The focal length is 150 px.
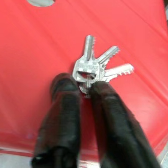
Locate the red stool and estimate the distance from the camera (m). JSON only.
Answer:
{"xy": [12, 70], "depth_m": 0.098}

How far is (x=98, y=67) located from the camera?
0.121 meters

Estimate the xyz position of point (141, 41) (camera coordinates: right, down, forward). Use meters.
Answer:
(0.049, -0.037, 0.133)

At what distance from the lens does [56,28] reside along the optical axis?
0.392ft

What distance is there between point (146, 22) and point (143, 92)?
6.9cm

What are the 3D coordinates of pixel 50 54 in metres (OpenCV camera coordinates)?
(-0.025, -0.022, 0.111)

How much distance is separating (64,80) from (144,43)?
0.260 ft

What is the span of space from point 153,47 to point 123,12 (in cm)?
4.2

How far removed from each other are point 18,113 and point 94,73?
0.062 meters

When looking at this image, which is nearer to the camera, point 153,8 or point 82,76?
point 82,76

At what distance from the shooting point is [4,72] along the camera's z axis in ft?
0.318

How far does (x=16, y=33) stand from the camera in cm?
10.9

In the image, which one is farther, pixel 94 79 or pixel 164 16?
pixel 164 16

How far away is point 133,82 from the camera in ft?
0.405

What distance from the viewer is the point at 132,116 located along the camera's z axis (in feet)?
0.213

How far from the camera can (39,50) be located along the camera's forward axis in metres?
0.109

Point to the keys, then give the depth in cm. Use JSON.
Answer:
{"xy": [100, 66], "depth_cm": 12.2}

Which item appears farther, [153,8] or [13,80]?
[153,8]

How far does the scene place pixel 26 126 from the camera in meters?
0.097
